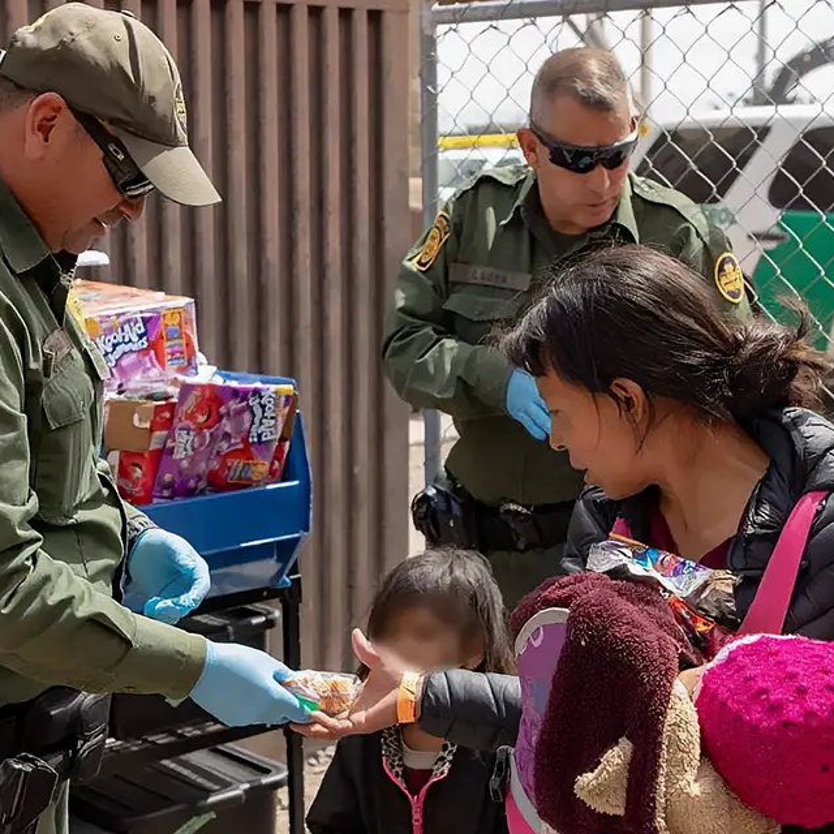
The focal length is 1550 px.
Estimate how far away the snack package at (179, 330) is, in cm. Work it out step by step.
Opposite edges: (180, 296), (182, 374)
Actual size ~ 17.2 cm
Apparent size = sqrt((182 - 180)**2 + (374 - 296)**2) = 78 px
Distance = focal length * actual size / apparent size = 1550 * 17.2 / 78 = 341.8 cm
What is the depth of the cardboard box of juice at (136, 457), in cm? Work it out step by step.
Opposite edges: (143, 397), (135, 504)
Actual size ~ 22.5 cm
Apparent size = sqrt((143 - 135)**2 + (504 - 397)**2) = 107 px
Distance = focal length * actual size / apparent size = 1550 * 22.5 / 107 = 325.9 cm
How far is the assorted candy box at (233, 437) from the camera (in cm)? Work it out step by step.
Opposite edges: (153, 497), (290, 381)
Actual size ~ 39.0 cm
Apparent size = sqrt((290 - 153)**2 + (497 - 381)**2) = 180 px
Distance = focal length * actual size / apparent size = 1550 * 39.0 / 180 = 335.8 cm
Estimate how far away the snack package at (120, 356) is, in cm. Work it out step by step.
Opposite edges: (120, 310), (120, 392)
Actual size ~ 17.5 cm
Apparent size = 392 - 310 = 82 px
Distance = focal length * actual size / apparent size = 1550 * 17.5 / 82 = 330.8 cm
